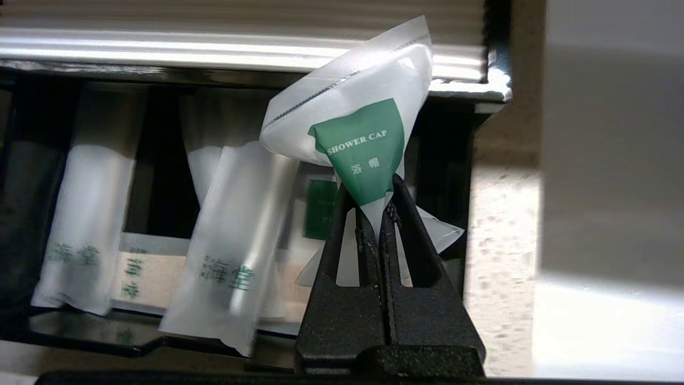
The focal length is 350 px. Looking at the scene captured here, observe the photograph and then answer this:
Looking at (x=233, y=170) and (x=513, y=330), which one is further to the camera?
(x=513, y=330)

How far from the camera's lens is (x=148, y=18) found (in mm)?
136

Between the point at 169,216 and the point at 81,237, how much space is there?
0.039 metres

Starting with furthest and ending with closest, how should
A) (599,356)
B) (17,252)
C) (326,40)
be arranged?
1. (599,356)
2. (17,252)
3. (326,40)

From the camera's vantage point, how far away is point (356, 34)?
0.130 metres

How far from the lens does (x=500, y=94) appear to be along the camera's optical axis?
11.8 cm

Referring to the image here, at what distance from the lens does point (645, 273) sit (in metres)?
0.293

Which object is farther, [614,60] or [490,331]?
[614,60]

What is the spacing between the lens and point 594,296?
293 mm

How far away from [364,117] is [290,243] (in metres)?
0.085

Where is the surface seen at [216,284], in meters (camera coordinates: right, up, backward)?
(-0.052, -0.036, -0.144)

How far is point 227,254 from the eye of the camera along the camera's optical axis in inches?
5.72

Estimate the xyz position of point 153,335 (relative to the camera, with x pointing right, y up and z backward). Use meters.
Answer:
(-0.083, -0.060, -0.152)

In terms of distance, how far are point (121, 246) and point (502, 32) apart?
0.653 feet

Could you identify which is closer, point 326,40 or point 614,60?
point 326,40

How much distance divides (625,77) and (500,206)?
0.230 metres

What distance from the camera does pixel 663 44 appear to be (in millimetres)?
296

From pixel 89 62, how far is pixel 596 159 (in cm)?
36.2

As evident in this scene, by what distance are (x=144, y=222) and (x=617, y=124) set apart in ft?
1.228

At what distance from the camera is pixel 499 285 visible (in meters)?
0.182

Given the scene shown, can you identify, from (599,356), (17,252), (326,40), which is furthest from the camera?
(599,356)

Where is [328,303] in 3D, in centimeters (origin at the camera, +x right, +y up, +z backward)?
(-0.3, -2.3, -7.8)

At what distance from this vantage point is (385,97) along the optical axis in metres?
0.105
